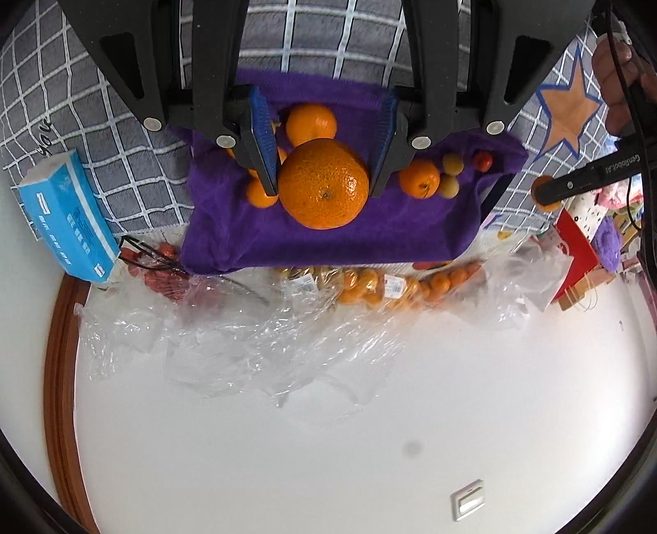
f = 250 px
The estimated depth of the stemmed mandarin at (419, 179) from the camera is 22.5 cm.
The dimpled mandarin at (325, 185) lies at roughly 10.0 cm from the camera.
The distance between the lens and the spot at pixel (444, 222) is 32.9 cm.
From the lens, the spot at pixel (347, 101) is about 15.6 cm away.
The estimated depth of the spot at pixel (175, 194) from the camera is 23.3 cm.
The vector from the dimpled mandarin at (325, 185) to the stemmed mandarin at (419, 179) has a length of 16.1 cm.
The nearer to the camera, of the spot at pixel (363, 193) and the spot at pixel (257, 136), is the spot at pixel (257, 136).
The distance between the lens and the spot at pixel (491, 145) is 21.4 cm.
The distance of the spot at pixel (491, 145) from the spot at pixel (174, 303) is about 47.6 cm.
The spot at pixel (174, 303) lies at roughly 34.0 cm from the camera.
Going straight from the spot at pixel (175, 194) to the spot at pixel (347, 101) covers 19.7 cm.
